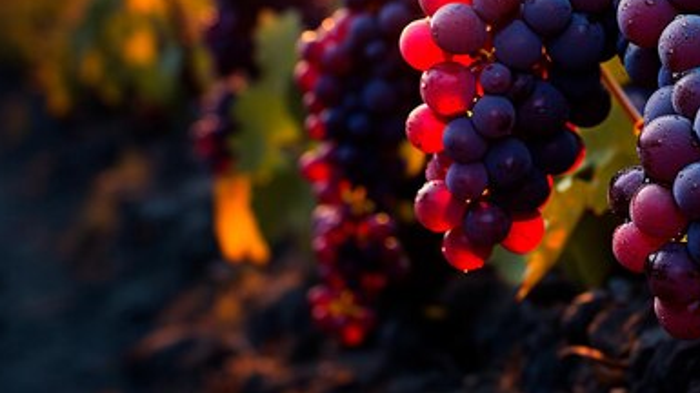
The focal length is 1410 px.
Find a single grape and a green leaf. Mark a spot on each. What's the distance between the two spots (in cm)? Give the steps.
Single grape: pixel (691, 44), depth ≈ 36.9 cm
Green leaf: pixel (577, 199), depth ≈ 50.7 cm
Difference across the image ≈ 5.8 cm
Depth difference = 50.7 − 36.9 = 13.8 cm
Distance = √(difference across the image² + depth difference²) = √(5.8² + 13.8²) = 15.0 cm
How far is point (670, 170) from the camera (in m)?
0.358
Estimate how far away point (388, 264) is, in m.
0.707
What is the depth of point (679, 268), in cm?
35.2
